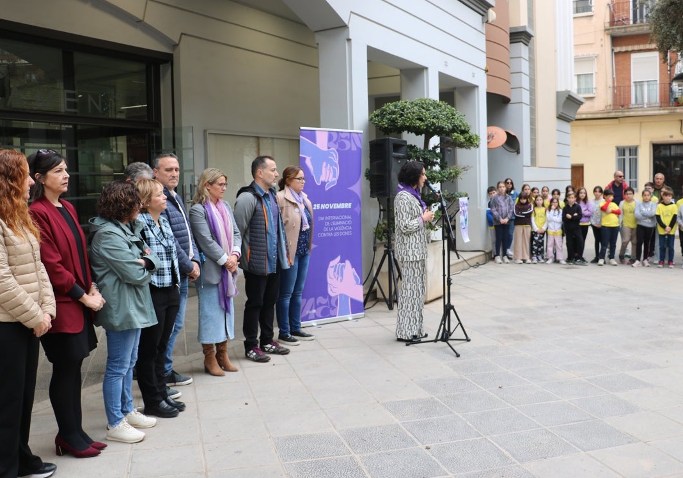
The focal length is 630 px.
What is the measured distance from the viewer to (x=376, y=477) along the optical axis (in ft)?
11.9

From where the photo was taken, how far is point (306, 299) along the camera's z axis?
7.41m

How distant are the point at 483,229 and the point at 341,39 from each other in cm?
658

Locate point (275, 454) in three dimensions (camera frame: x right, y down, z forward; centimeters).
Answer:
(-42, 135, 396)

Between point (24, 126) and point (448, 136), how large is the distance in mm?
6016

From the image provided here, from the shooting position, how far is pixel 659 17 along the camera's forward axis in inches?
587

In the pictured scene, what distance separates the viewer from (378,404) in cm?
484

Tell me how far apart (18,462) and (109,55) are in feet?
25.3

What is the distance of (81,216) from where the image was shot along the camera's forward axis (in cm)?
939

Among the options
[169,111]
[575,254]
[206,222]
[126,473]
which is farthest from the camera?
[575,254]

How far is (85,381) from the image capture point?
5481 millimetres

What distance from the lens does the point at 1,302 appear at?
10.4 ft

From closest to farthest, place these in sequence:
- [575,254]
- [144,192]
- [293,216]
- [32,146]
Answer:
[144,192]
[293,216]
[32,146]
[575,254]

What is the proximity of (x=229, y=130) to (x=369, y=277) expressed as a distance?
168 inches

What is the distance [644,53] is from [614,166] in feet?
16.8

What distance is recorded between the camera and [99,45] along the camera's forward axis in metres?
9.34

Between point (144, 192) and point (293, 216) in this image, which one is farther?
point (293, 216)

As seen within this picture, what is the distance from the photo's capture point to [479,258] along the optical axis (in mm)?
13387

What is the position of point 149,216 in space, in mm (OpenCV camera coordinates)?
(-1359, -157, 4425)

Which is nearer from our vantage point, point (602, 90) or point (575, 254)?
point (575, 254)

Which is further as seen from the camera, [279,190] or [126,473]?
[279,190]

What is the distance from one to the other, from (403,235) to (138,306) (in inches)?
128

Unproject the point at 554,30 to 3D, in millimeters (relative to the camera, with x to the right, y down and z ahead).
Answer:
(6229, -6102, 18426)
